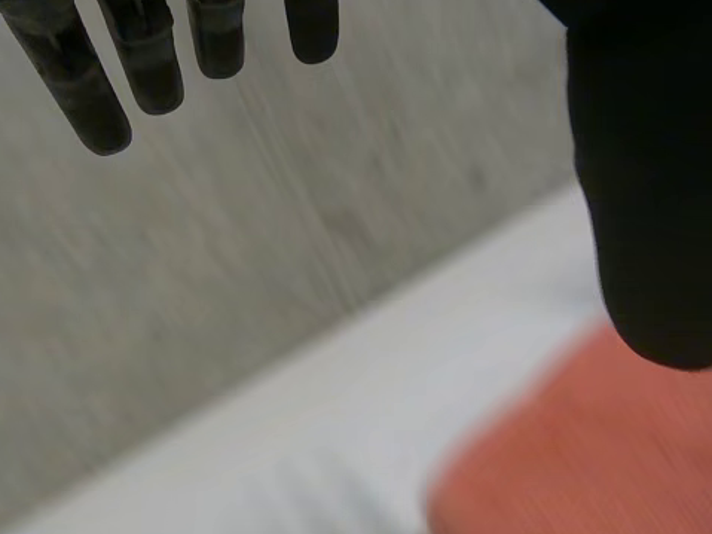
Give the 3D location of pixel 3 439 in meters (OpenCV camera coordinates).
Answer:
(-0.351, 0.172, 0.560)

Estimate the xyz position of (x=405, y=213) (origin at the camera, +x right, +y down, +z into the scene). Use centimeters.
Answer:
(5.8, -6.3, 69.7)

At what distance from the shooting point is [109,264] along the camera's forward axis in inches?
22.84

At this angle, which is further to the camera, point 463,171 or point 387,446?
point 463,171

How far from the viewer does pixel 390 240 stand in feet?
2.28

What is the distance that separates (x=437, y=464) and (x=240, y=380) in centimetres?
32.8

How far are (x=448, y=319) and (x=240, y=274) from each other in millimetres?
229

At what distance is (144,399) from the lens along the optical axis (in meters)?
0.61

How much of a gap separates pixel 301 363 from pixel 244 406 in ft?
0.25

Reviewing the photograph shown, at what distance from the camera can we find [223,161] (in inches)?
24.10

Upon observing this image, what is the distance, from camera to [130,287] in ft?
1.94

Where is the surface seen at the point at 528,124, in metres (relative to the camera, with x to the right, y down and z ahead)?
(0.217, -0.180, 0.749)

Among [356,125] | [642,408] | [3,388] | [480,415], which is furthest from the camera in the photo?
[356,125]

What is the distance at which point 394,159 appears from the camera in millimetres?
685

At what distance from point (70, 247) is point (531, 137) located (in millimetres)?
557

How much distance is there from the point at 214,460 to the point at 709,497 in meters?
0.38

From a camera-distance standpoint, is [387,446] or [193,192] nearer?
[387,446]

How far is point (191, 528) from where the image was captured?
0.42 meters

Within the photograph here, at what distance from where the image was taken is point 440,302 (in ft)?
1.99

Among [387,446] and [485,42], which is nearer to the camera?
[387,446]

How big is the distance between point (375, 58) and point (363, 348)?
1.068 feet

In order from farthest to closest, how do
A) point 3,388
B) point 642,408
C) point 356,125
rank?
point 356,125 → point 3,388 → point 642,408

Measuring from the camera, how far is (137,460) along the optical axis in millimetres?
582
